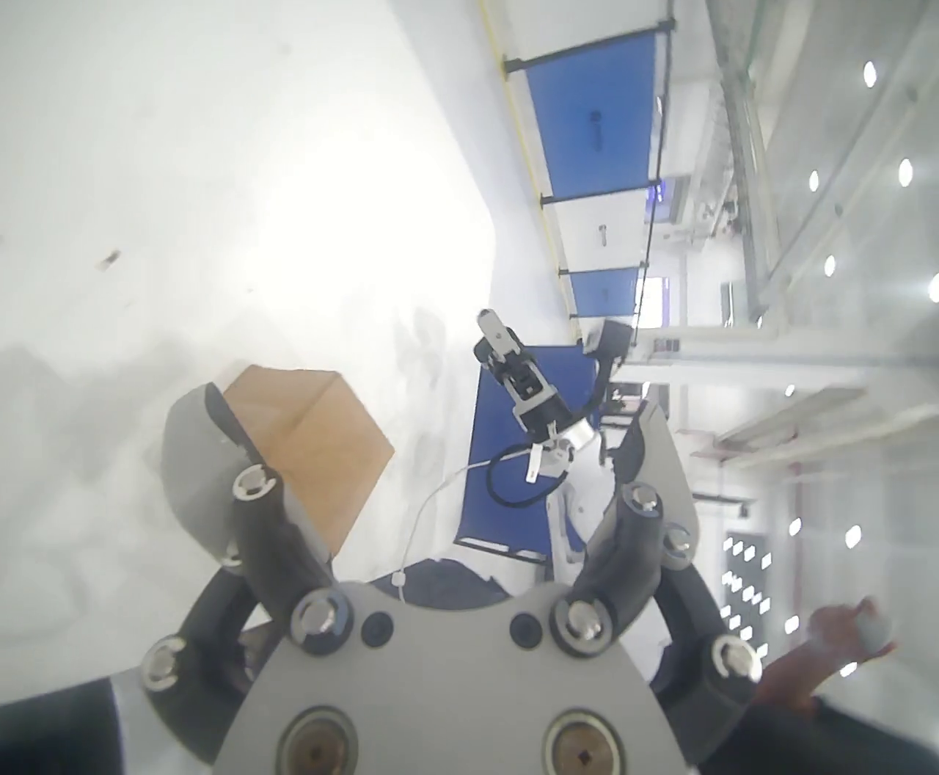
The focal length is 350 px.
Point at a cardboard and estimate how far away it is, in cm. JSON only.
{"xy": [308, 423], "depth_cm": 17.9}
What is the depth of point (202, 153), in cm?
20.0
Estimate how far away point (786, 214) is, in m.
4.714
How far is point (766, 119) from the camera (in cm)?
433.6
